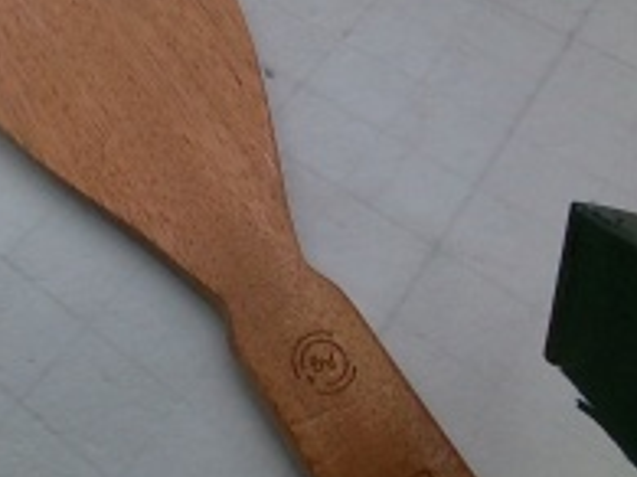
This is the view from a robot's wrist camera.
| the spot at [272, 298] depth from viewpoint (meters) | 0.140 |
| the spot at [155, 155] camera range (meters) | 0.152 |
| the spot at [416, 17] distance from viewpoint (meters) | 0.195 |
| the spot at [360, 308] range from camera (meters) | 0.151 |
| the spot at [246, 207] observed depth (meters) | 0.149 |
